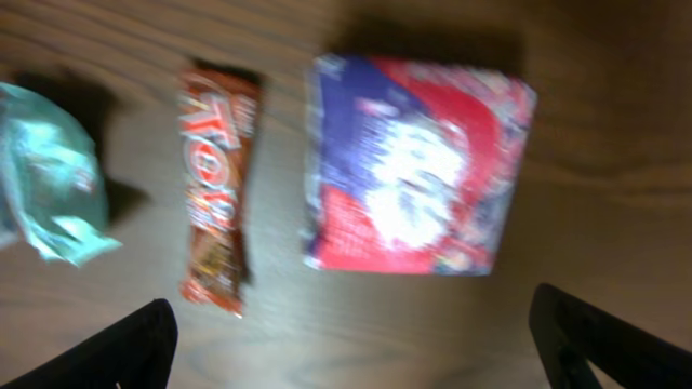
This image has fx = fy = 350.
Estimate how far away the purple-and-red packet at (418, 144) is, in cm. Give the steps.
Physical size ≈ 12.8 cm
Endpoints: (412, 273), (423, 63)
Size in the image = sqrt((423 - 412)^2 + (273 - 63)^2) = 210 px
Depth = focal length * physical size / size in the image = 350 * 12.8 / 210 = 21.3 cm
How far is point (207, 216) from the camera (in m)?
0.248
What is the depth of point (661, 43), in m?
0.243
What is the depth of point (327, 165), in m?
0.203
